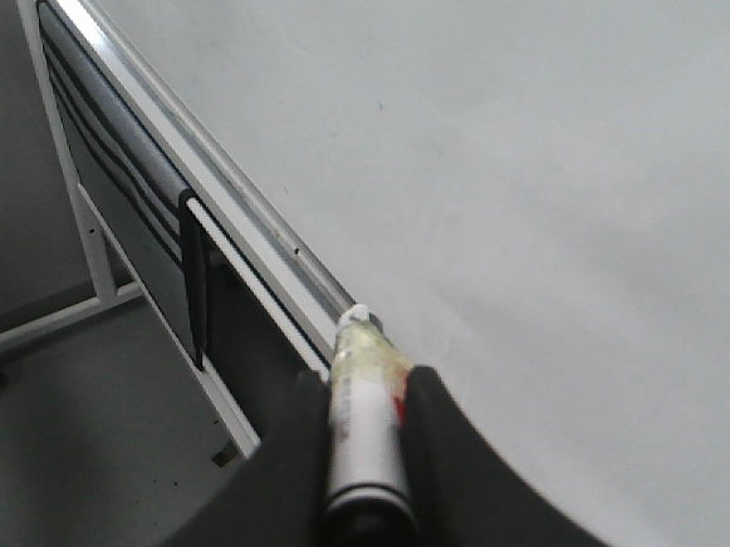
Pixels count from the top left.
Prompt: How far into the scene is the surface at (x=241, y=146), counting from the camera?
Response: Depth: 0.403 meters.

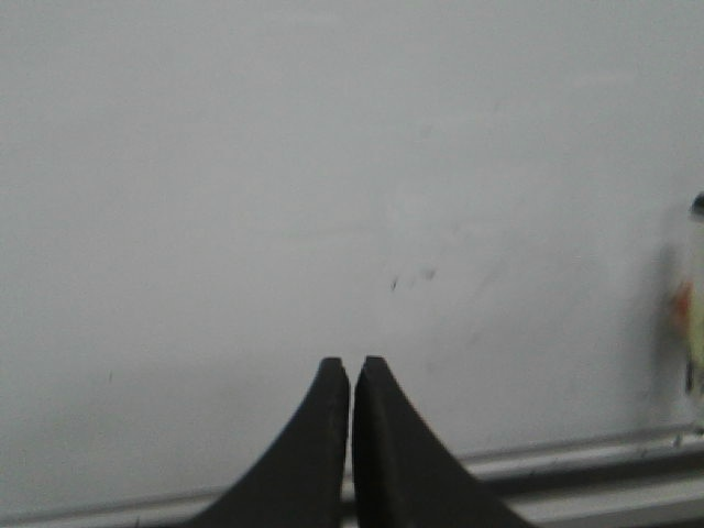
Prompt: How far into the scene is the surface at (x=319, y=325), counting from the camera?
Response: Depth: 0.272 meters.

